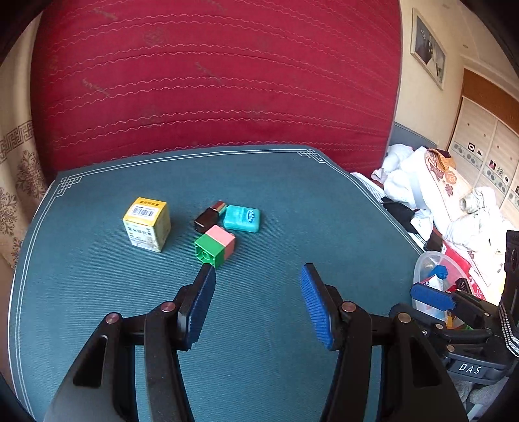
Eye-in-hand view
The estimated width of the bottle at (x=244, y=218) is 4.9 centimetres.
From the viewpoint of this photo, the red quilted cushion at (x=126, y=78) is 32.9 centimetres away.
Measured point to point, the white barcode box at (x=146, y=221) and the bottle at (x=244, y=218) are 13.3 centimetres apart.
